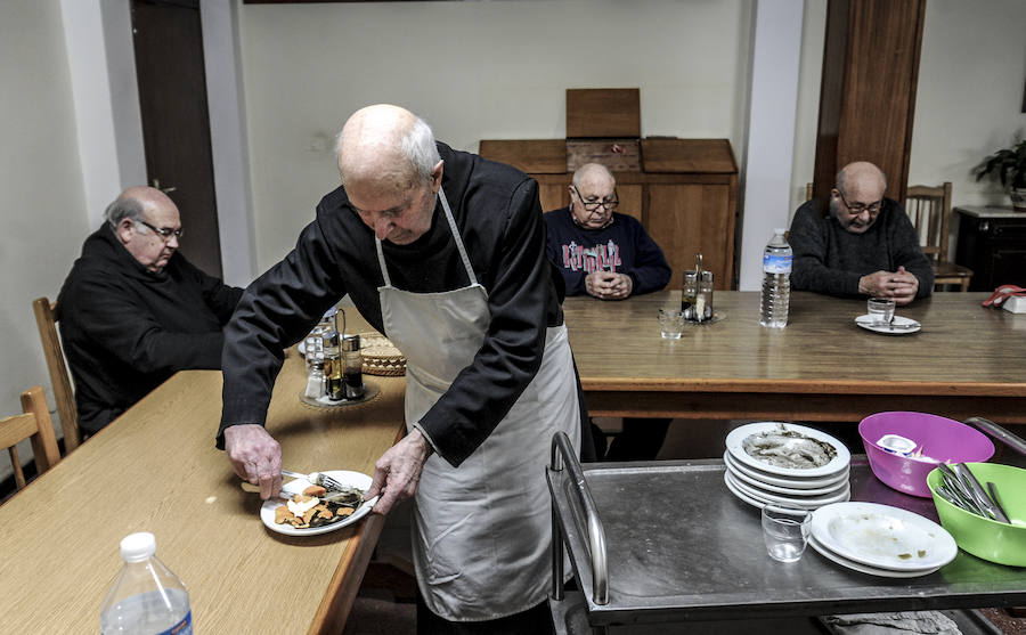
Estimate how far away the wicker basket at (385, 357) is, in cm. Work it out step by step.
Edge pixels: (362, 356), (404, 356)
True size ≈ 12.1 cm
Size in the image = 404 - 362 = 42 px
Focal length ≈ 820 px
Depth = focal length * true size / size in the image = 820 * 12.1 / 42 = 236.2 cm
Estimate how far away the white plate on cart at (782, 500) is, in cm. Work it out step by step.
Edge pixels: (726, 487), (849, 498)
True size ≈ 22.2 cm
Size in the image = sqrt((849 - 726)^2 + (498 - 487)^2) = 123 px
Depth = focal length * true size / size in the image = 820 * 22.2 / 123 = 148.0 cm
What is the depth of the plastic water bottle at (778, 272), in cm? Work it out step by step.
Edge pixels: (779, 228), (773, 328)
True size ≈ 35.7 cm
Size in the image = sqrt((779 - 773)^2 + (328 - 228)^2) = 100 px
Depth = focal length * true size / size in the image = 820 * 35.7 / 100 = 292.7 cm
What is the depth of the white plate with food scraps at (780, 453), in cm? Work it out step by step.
Edge pixels: (726, 440), (849, 460)
True size ≈ 23.6 cm
Size in the image = sqrt((849 - 726)^2 + (460 - 440)^2) = 125 px
Depth = focal length * true size / size in the image = 820 * 23.6 / 125 = 154.8 cm
